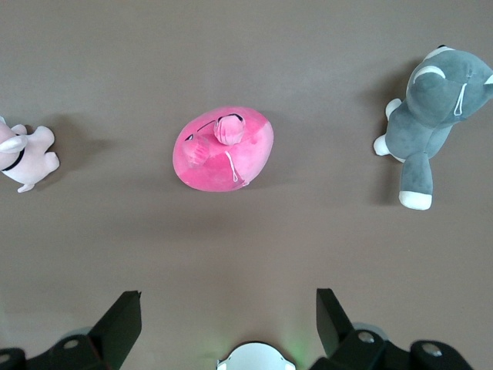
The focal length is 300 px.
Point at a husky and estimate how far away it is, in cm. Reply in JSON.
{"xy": [432, 115], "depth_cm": 46.3}
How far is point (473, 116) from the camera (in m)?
0.57
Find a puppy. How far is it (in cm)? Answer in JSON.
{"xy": [23, 159], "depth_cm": 56.0}
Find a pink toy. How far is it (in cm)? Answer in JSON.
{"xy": [223, 147], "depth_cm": 46.2}
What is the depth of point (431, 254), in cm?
64.1
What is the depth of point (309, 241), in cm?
64.9
